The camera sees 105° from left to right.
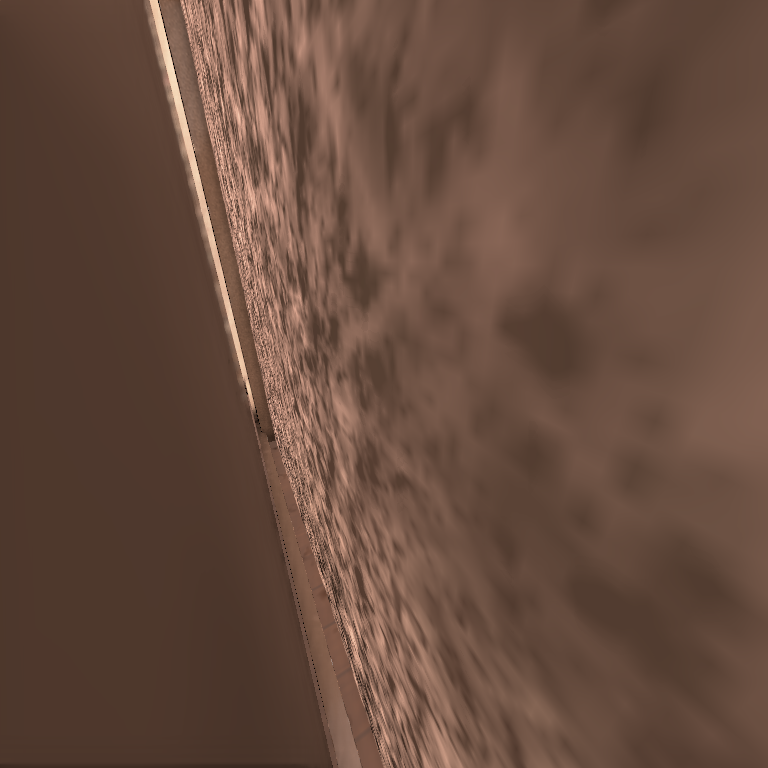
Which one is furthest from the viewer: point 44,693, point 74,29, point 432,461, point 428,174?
point 432,461

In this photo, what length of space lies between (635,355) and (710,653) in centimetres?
6.7

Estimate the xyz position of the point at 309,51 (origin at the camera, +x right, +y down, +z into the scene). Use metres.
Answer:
(-0.045, -0.201, 0.176)

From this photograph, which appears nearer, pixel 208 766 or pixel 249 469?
pixel 208 766

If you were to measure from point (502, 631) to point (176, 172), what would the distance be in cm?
37.2

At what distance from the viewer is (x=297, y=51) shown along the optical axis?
7.55 inches

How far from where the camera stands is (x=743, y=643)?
5.9cm

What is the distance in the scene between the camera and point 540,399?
0.088m

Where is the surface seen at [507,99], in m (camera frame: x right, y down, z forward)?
(0.033, -0.075, 0.077)

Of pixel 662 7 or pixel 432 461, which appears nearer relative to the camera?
pixel 662 7

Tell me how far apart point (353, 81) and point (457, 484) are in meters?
0.199

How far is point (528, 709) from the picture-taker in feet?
0.412

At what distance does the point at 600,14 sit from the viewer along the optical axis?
5.7cm

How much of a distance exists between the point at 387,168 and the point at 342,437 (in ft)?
0.776

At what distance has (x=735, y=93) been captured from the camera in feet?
0.149

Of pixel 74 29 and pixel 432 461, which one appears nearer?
pixel 74 29

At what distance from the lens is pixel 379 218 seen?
14.6 cm

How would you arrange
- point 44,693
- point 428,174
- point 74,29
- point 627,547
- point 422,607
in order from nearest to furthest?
1. point 44,693
2. point 74,29
3. point 627,547
4. point 428,174
5. point 422,607

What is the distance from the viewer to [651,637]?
0.074 m

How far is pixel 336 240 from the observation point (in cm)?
20.3

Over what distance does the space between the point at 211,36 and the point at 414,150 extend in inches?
28.31

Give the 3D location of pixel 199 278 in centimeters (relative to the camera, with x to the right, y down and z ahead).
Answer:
(-12.8, -7.3, 20.2)

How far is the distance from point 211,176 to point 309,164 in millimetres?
1228
